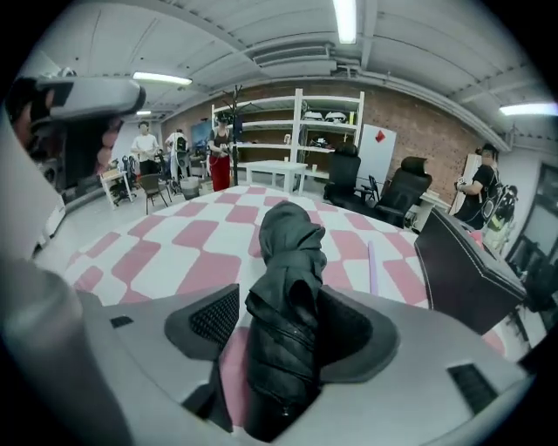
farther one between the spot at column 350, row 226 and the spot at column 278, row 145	the spot at column 278, row 145
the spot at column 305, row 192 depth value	2.69 m
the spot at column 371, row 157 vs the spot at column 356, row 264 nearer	the spot at column 356, row 264
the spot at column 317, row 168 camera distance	2.48 m
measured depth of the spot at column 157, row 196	2.56 m
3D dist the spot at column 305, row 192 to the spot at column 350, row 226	2.53 m
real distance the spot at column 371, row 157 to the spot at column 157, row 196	4.55 m
